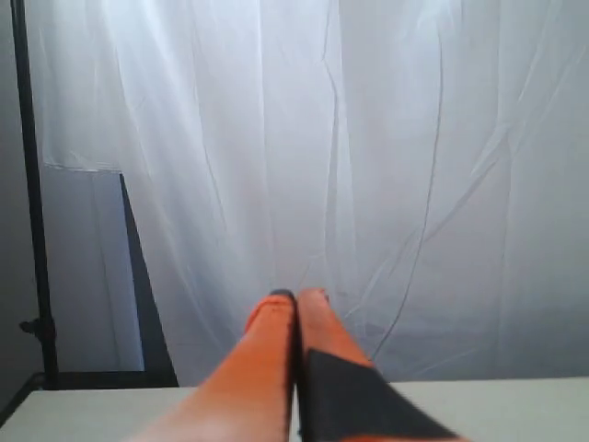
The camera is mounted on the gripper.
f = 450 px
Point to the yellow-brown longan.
I don't see the yellow-brown longan anywhere in the frame.
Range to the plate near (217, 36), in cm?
I can't answer that: there isn't a plate in the photo.
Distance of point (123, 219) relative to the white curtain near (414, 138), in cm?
Around 58.8 cm, point to point.
